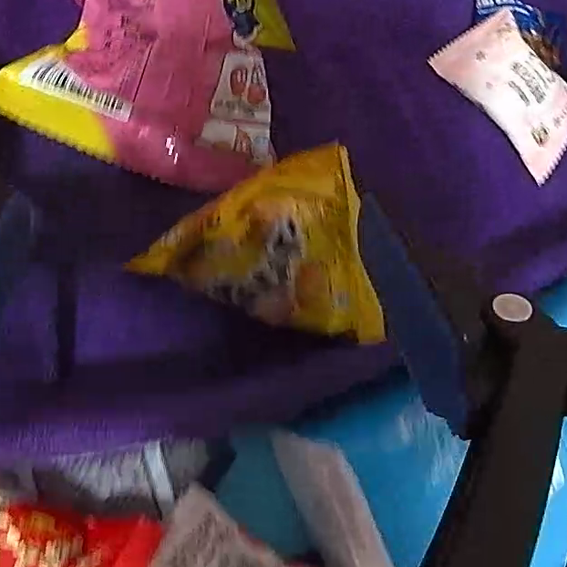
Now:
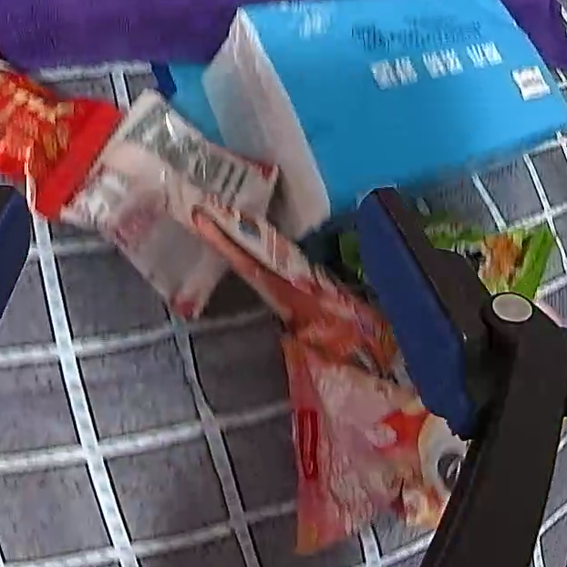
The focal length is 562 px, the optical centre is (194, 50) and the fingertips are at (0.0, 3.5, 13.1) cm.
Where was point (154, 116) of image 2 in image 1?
[209, 542]
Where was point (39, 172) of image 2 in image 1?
out of view
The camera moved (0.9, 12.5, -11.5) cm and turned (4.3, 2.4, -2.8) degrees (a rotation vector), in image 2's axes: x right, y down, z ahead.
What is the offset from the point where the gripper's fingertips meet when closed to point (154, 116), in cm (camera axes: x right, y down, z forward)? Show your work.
Match in image 1: (209, 542)
Lens distortion: too large to triangulate
Estimated depth ≈ 22.1 cm
Right of the camera = (x - centre x) × depth / focal length = (154 - 194) × 22.1 / 562 = -1.6 cm
Down from the camera = (y - centre y) × depth / focal length = (116 - 50) × 22.1 / 562 = 2.6 cm
Offset = (right, down, depth) - fingertips = (-1.6, 2.6, 22.1) - (0.0, 3.5, 13.1) = (-1.6, -0.9, 9.0) cm
Between the fingers? no
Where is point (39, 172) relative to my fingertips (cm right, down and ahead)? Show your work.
Match in image 1: out of view, so can't triangulate
Estimated depth ≈ 19.3 cm
Right of the camera ≈ -5.6 cm
Down from the camera ≈ 4.4 cm
Offset = (right, down, depth) - fingertips = (-5.6, 4.4, 19.3) - (0.0, 3.5, 13.1) = (-5.6, 0.9, 6.2) cm
Between the fingers? no
